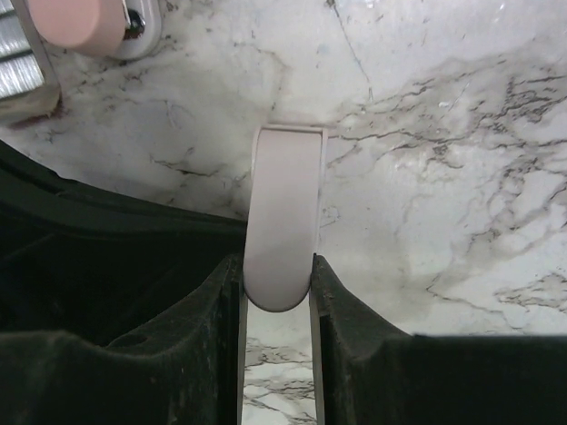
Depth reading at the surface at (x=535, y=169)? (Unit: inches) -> approximately 6.2 inches
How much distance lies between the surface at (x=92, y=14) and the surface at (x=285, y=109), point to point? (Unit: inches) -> approximately 2.9 inches
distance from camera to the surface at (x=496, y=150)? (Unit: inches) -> approximately 6.2 inches
